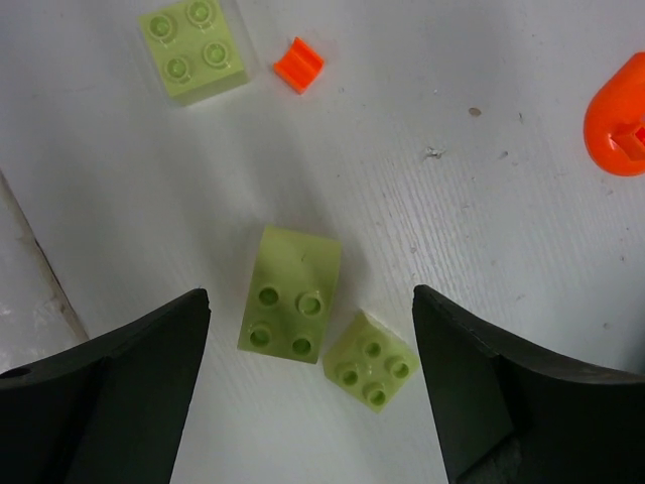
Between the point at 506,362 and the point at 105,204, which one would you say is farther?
the point at 105,204

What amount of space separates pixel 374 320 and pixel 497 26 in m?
0.145

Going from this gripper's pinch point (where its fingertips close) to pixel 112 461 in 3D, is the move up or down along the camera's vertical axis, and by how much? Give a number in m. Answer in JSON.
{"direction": "down", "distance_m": 0.026}

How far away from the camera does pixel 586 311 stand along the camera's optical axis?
20.0cm

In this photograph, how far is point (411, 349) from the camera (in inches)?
7.76

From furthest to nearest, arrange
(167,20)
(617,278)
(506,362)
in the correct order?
(617,278) → (167,20) → (506,362)

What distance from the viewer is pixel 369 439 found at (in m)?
0.202

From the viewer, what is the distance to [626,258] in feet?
0.649

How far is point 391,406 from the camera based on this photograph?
201mm

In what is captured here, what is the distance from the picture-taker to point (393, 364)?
0.569 feet

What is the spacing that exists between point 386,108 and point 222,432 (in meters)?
0.174

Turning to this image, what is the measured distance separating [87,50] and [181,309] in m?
0.126

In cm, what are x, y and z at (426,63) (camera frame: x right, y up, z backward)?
(4.6, 8.2, -17.8)

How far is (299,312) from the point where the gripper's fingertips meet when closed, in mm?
7

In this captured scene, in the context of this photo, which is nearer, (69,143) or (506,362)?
(506,362)

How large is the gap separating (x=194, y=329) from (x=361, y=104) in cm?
11.9

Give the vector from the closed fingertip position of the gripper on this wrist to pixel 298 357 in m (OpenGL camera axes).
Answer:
(-0.005, -0.024, -0.004)

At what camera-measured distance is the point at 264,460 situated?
20.0cm

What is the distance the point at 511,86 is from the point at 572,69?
0.100ft

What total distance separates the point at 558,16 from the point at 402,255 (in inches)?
5.10

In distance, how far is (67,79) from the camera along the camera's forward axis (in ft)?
0.553

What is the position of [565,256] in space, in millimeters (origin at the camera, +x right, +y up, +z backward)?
(120, -6, -196)

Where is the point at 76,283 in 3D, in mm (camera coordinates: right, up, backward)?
(-114, -18, -181)

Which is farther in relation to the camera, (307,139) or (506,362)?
(307,139)

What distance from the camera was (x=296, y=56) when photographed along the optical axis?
16.9cm

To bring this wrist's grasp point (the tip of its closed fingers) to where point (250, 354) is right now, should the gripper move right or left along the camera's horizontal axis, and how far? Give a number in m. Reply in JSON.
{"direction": "left", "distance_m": 0.030}

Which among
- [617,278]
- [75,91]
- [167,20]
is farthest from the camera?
[617,278]
